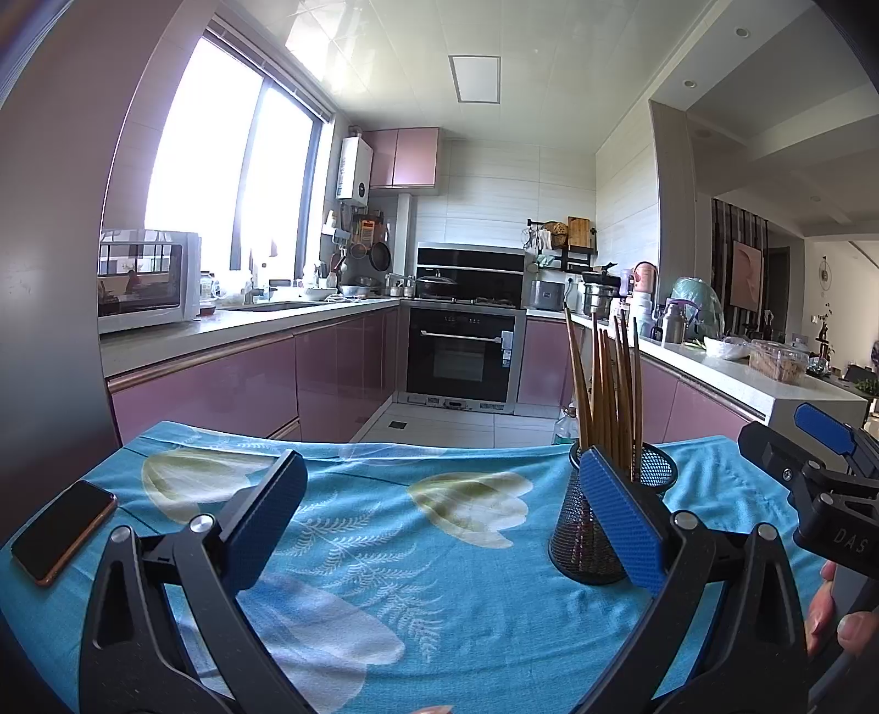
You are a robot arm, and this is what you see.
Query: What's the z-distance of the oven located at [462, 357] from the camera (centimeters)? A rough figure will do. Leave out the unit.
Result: 244
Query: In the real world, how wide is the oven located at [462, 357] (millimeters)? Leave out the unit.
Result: 881
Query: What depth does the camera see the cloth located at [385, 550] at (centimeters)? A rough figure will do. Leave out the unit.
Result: 24
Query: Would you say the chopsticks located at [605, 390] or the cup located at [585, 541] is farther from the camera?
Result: chopsticks
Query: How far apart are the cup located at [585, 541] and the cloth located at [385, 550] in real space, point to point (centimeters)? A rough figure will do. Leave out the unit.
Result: 16
